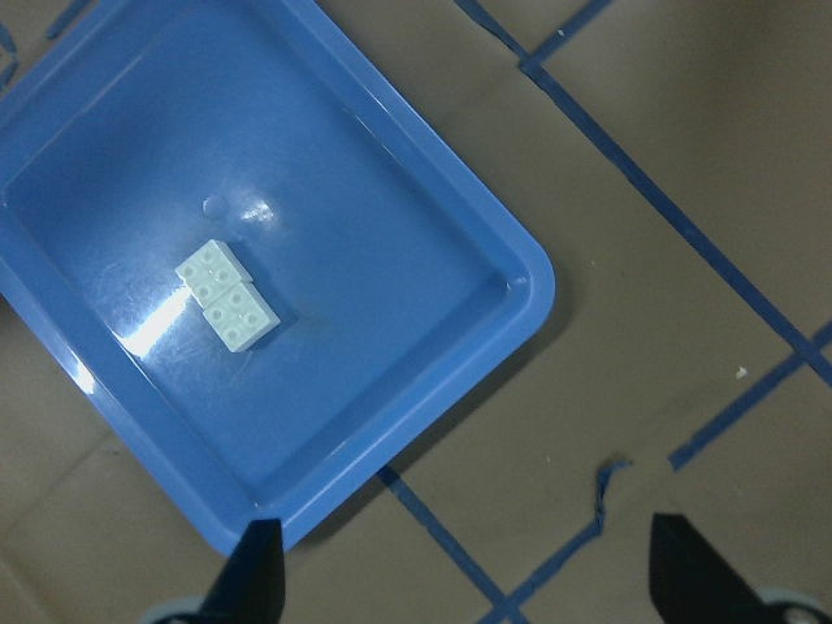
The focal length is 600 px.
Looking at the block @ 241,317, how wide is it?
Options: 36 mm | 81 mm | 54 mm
36 mm
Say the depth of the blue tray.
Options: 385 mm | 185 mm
385 mm
